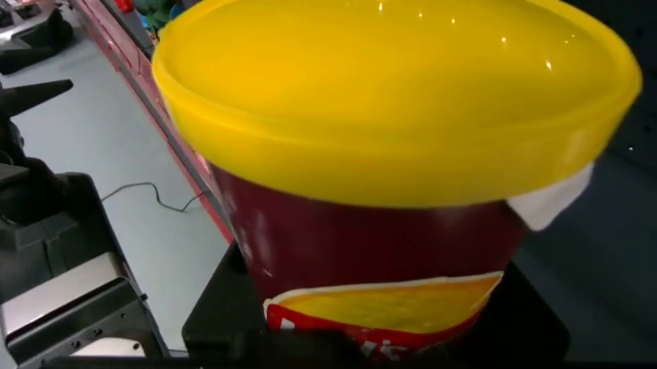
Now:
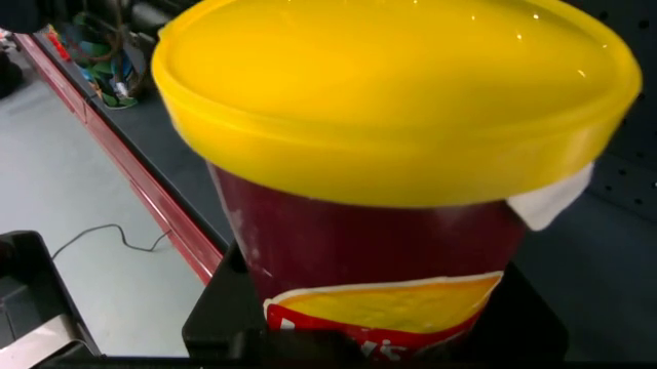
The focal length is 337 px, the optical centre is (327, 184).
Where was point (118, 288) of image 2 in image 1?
[150, 243]
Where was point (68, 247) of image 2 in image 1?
[109, 198]
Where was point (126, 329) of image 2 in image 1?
[155, 282]
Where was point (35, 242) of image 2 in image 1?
[87, 184]
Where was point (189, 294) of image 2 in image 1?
[215, 256]
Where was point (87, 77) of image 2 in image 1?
[146, 25]
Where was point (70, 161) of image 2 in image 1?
[113, 119]
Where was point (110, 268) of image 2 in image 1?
[144, 223]
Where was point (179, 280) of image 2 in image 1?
[207, 242]
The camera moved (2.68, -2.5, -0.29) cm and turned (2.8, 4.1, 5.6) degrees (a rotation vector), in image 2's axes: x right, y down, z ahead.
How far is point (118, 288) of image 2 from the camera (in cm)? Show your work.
Same point in image 1: (150, 243)
Lens distortion: small
Corrected for the turn = (150, 243) rotated by (-2.8, -4.1, -5.6) degrees = (124, 282)
Disparity in x = 124 - 118 = 6 px, too small to triangulate
Estimated depth ≈ 129.9 cm
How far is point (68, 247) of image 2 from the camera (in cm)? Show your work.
Same point in image 1: (109, 198)
Lens distortion: small
Corrected for the turn = (109, 198) rotated by (-2.8, -4.1, -5.6) degrees = (75, 239)
Disparity in y = 239 - 247 = -8 px, too small to triangulate
Estimated depth ≈ 144.7 cm
